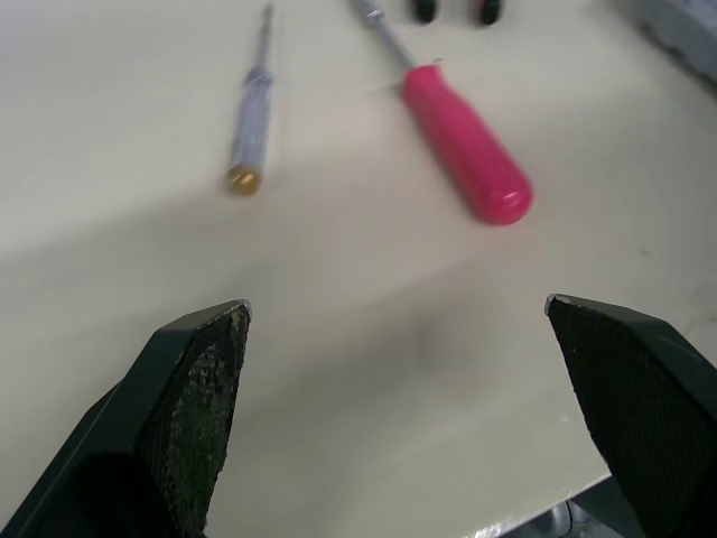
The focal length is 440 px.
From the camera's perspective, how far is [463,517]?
12.1cm

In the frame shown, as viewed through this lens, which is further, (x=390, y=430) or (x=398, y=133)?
(x=398, y=133)

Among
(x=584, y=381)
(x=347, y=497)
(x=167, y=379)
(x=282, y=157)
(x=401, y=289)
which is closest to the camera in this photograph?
(x=167, y=379)

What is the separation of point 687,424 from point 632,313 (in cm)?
2.4

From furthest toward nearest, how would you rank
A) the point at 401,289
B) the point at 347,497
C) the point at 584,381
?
the point at 401,289 → the point at 347,497 → the point at 584,381

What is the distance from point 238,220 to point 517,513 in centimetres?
13.0

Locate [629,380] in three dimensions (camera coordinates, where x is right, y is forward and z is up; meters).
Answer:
(0.045, 0.073, -0.019)

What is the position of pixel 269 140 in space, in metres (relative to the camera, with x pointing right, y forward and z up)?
(-0.038, 0.181, 0.052)

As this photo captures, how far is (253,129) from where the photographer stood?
181 mm

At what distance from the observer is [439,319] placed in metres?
0.142

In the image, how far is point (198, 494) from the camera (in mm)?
70

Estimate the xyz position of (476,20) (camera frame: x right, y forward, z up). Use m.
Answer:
(0.062, 0.235, 0.132)

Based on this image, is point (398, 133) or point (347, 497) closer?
point (347, 497)

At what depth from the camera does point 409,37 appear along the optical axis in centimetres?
22.3

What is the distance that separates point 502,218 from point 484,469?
0.282ft

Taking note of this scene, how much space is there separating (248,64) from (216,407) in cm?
17.4

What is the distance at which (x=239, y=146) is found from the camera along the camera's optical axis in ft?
0.580

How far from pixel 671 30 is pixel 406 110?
158 millimetres

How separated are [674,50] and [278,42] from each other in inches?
8.03

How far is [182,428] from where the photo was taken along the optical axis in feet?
0.214

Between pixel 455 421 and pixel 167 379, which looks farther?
pixel 455 421

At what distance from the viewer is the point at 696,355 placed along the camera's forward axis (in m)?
0.067

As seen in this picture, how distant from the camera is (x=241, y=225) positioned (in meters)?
0.160
